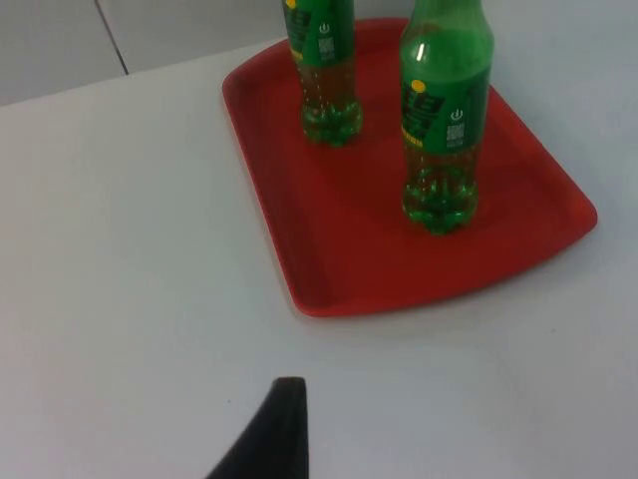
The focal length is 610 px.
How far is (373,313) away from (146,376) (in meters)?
0.177

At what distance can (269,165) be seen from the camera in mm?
590

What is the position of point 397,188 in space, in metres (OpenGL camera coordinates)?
(0.067, 0.057, -0.553)

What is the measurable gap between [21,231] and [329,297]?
11.91 inches

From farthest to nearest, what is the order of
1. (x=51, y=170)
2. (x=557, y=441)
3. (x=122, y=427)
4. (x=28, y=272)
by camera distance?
1. (x=51, y=170)
2. (x=28, y=272)
3. (x=122, y=427)
4. (x=557, y=441)

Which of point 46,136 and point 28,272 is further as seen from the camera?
point 46,136

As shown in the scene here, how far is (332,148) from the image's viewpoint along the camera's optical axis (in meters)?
0.596

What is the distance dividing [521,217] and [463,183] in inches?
2.79

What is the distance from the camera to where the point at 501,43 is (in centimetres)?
68.2

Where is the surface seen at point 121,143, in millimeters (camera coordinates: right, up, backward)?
(-209, 112, -639)

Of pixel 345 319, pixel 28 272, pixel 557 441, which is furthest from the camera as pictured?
pixel 28 272

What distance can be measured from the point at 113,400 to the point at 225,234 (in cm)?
16.9

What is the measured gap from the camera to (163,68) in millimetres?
720

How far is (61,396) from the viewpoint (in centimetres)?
45.5

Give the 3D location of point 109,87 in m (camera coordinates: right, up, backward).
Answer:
(-0.245, 0.187, -0.707)

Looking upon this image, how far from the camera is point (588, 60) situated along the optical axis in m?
0.646

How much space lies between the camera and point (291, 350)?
18.10 inches

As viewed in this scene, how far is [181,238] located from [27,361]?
0.514ft

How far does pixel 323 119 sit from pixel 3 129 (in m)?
0.365

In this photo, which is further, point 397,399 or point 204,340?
point 204,340

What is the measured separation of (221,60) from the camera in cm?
71.9

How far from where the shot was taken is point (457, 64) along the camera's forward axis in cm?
38.7

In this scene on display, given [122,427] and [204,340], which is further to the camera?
[204,340]
